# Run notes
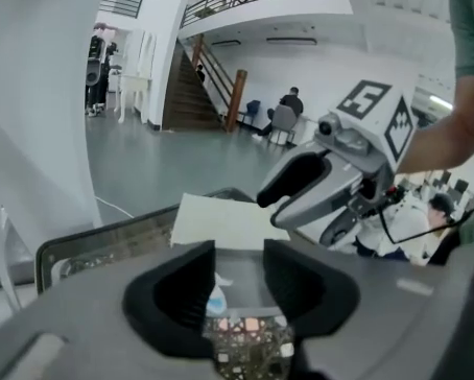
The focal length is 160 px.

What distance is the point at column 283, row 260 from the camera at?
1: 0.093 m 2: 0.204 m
1: 0.093 m
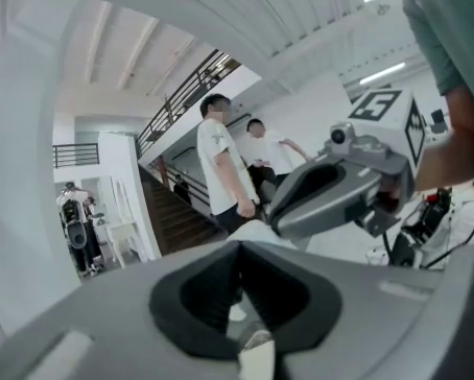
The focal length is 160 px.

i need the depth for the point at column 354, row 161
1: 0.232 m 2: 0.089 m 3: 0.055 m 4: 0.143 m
4: 0.143 m
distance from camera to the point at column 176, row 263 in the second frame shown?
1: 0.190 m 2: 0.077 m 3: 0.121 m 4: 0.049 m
2: 0.077 m
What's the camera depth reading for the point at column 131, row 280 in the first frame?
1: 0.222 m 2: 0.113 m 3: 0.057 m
3: 0.057 m
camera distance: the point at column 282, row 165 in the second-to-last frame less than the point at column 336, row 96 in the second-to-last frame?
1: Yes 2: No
1: Yes
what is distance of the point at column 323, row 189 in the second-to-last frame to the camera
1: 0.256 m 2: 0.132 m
2: 0.132 m
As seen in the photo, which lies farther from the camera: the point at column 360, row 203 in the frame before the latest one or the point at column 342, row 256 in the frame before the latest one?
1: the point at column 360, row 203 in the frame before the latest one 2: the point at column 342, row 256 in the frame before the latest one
1: the point at column 360, row 203 in the frame before the latest one
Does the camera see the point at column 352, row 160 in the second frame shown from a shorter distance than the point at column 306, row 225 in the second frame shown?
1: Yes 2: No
2: No
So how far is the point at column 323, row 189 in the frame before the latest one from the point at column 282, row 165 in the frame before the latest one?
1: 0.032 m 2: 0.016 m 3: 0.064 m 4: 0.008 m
3: 0.064 m
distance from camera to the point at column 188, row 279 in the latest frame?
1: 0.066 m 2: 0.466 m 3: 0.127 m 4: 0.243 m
1: 0.066 m
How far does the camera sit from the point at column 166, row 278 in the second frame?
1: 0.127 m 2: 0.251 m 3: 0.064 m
3: 0.064 m
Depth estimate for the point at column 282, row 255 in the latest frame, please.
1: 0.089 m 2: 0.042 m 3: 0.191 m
1: 0.089 m
